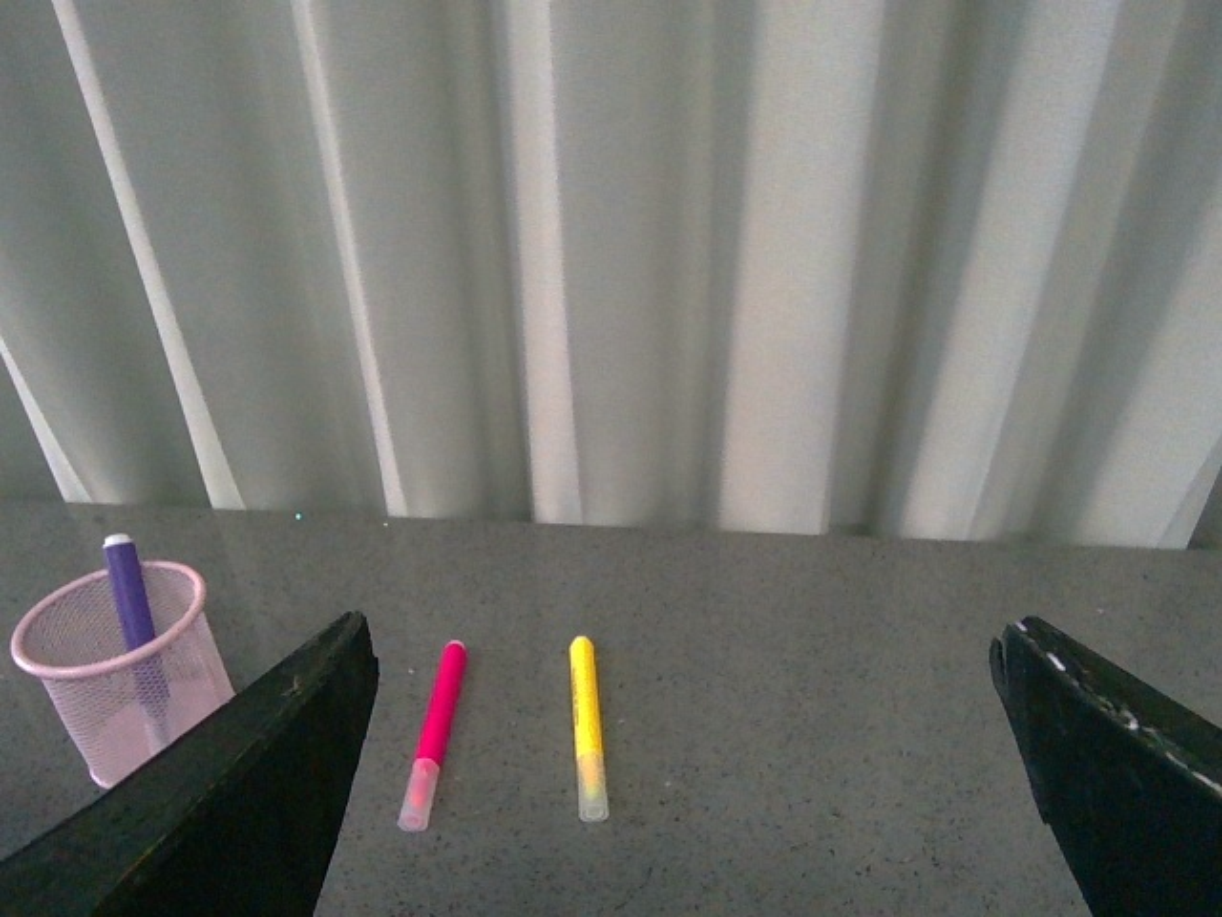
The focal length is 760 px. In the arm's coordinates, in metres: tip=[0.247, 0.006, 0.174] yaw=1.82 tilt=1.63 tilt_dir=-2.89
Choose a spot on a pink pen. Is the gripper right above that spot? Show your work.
Pink pen: pixel (436, 726)
Going straight down, the gripper lands: below the picture
Offset right in the picture ≈ -0.120 m
Offset up in the picture ≈ 0.250 m
Picture right, in the arm's axes = (cos(yaw), sin(yaw)) = (cos(1.82), sin(1.82)) = (-0.247, 0.969)
Picture up, in the arm's axes = (-sin(yaw), cos(yaw)) = (-0.969, -0.247)
Move = offset right · picture right + offset up · picture up = -0.120 · (-0.247, 0.969) + 0.250 · (-0.969, -0.247) = (-0.213, -0.178) m
Goal = tip + move = (0.247, 0.006) + (-0.213, -0.178) = (0.034, -0.172) m
Length of the move = √((-0.213)² + (-0.178)²) = 0.278 m
Lined up (within 0.02 m)? 0.278 ≥ 0.02, so no
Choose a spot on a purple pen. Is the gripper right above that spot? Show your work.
Purple pen: pixel (132, 602)
Going straight down, the gripper lands: below the picture
Offset right in the picture ≈ -0.271 m
Offset up in the picture ≈ 0.248 m
Picture right, in the arm's axes = (cos(yaw), sin(yaw)) = (cos(1.82), sin(1.82)) = (-0.247, 0.969)
Picture up, in the arm's axes = (-sin(yaw), cos(yaw)) = (-0.969, -0.247)
Move = offset right · picture right + offset up · picture up = -0.271 · (-0.247, 0.969) + 0.248 · (-0.969, -0.247) = (-0.173, -0.324) m
Goal = tip + move = (0.247, 0.006) + (-0.173, -0.324) = (0.074, -0.318) m
Length of the move = √((-0.173)² + (-0.324)²) = 0.367 m
Lined up (within 0.02 m)? 0.367 ≥ 0.02, so no
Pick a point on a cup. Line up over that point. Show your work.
Cup: pixel (77, 734)
Going straight down, the gripper lands: below the picture
Offset right in the picture ≈ -0.296 m
Offset up in the picture ≈ 0.208 m
Picture right, in the arm's axes = (cos(yaw), sin(yaw)) = (cos(1.82), sin(1.82)) = (-0.247, 0.969)
Picture up, in the arm's axes = (-sin(yaw), cos(yaw)) = (-0.969, -0.247)
Move = offset right · picture right + offset up · picture up = -0.296 · (-0.247, 0.969) + 0.208 · (-0.969, -0.247) = (-0.128, -0.338) m
Goal = tip + move = (0.247, 0.006) + (-0.128, -0.338) = (0.119, -0.332) m
Length of the move = √((-0.128)² + (-0.338)²) = 0.361 m
Already lined up (within 0.02 m)? 0.361 ≥ 0.02, so no
